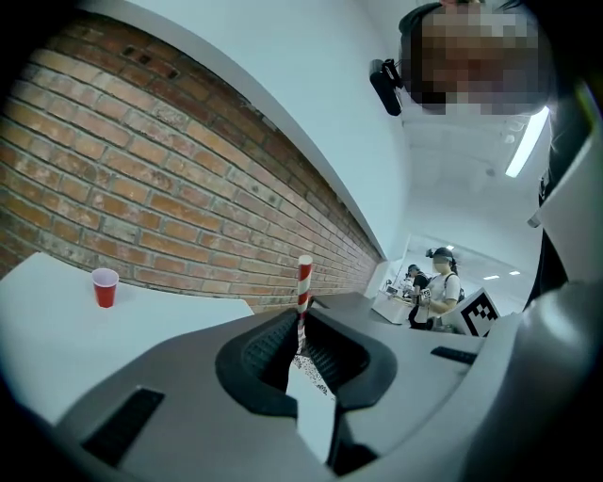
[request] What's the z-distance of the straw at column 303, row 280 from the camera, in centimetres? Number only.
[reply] 9.0
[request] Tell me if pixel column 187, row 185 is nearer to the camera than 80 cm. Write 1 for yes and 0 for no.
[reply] 1
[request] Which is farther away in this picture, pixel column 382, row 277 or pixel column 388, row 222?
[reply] pixel column 382, row 277
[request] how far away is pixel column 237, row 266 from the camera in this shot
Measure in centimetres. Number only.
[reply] 56.6
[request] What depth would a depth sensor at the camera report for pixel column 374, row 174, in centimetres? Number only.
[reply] 92.3
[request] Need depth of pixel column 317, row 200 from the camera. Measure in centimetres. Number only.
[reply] 78.7
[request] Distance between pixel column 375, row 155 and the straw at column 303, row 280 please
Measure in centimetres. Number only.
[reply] 112.8
